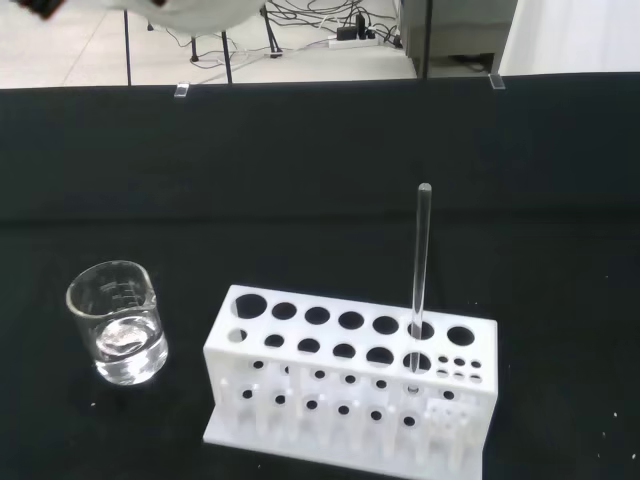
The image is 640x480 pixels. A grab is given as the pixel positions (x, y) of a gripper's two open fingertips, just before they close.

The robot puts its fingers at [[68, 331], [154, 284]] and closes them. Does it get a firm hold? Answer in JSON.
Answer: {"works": true}

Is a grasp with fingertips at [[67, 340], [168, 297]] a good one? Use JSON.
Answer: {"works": true}

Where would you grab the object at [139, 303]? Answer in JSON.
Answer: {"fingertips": [[63, 329], [166, 291]]}

